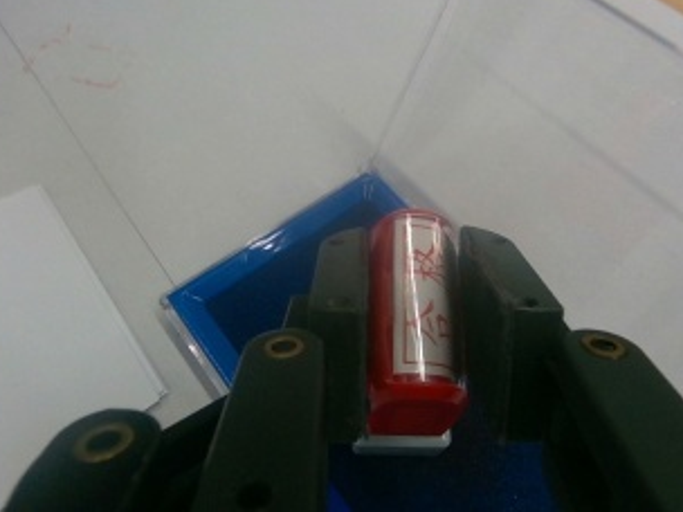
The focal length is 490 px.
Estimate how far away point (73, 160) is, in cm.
19.4
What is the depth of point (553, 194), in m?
0.201
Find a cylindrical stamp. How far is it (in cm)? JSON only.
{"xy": [414, 389], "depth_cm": 8.4}
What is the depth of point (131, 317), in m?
0.163
